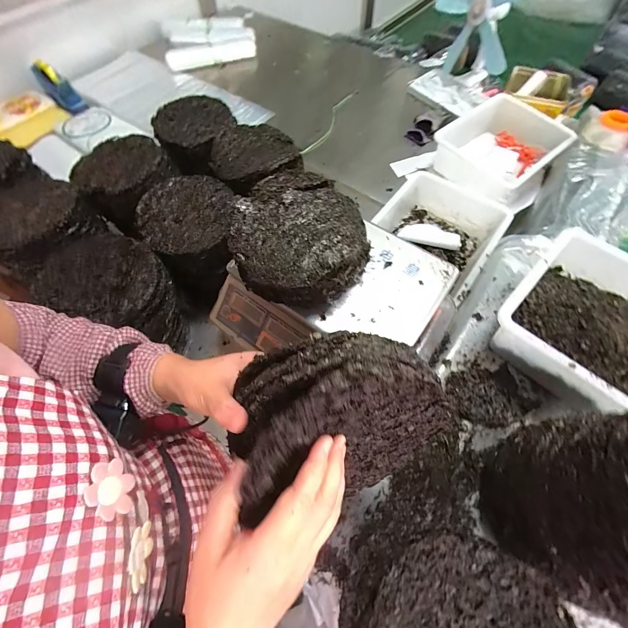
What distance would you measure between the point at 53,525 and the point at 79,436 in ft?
0.19

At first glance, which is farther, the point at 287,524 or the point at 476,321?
the point at 476,321

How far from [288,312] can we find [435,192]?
63.3 cm

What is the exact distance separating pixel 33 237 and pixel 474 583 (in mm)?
860

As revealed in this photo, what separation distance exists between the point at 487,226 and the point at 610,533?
778 mm

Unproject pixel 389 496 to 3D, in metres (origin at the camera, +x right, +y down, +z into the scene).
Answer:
(0.113, 0.276, 0.470)

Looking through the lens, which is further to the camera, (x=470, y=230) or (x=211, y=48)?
(x=211, y=48)

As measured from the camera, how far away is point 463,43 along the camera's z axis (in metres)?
1.17

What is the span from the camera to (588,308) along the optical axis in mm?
523

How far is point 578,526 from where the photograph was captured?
30.1 centimetres

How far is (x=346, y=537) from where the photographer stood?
0.45 metres

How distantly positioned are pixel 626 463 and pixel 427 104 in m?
1.42

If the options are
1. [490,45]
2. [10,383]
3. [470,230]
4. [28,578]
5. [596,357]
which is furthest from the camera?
[490,45]

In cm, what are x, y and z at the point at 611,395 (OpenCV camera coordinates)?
(40.3, 11.0, 42.1)

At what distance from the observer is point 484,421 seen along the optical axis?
0.51m

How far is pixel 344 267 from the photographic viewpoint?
453mm

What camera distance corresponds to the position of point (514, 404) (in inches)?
20.47

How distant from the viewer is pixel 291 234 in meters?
0.47

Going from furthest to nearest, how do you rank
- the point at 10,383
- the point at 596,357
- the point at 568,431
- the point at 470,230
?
the point at 470,230 → the point at 596,357 → the point at 568,431 → the point at 10,383

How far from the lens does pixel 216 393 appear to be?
27.7cm

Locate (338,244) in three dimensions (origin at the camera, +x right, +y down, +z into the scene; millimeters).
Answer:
(36, -101, 454)

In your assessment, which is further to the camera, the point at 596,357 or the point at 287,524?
the point at 596,357

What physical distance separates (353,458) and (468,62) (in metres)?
1.55
